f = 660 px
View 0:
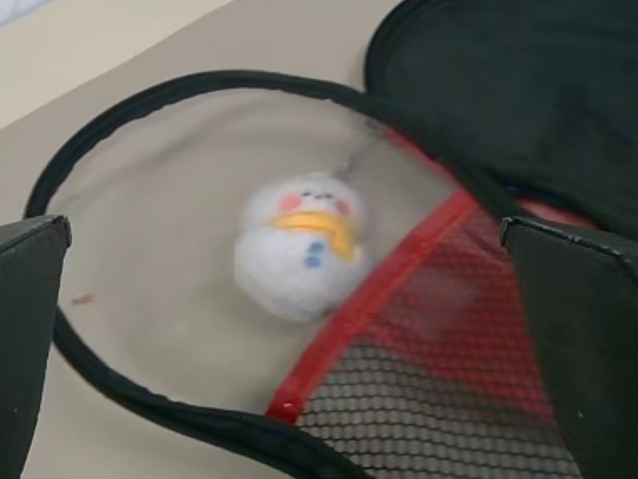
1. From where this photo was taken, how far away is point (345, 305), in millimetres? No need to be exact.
About 227 mm from the camera.
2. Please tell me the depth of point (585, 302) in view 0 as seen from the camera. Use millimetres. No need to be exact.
Point (585, 302) in view 0 sits about 86 mm away.
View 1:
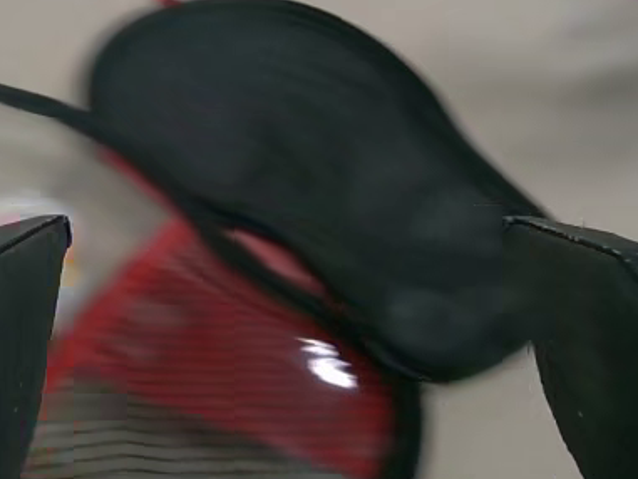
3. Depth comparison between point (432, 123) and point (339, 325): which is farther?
Point (432, 123) is further away.
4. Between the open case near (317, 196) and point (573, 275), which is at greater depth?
It's the open case near (317, 196).
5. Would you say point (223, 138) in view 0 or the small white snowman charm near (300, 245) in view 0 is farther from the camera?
Looks like point (223, 138) in view 0.
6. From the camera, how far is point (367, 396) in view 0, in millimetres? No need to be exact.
I'd estimate 211 mm.
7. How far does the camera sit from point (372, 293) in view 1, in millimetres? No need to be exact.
Its depth is about 250 mm.
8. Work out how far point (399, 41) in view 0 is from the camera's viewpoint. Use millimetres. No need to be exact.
I'd say 352 mm.
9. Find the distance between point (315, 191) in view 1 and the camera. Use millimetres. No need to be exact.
Looks like 288 mm.
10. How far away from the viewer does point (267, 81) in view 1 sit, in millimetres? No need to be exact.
About 341 mm from the camera.
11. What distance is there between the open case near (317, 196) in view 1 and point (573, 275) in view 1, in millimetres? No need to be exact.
Somewhere around 200 mm.
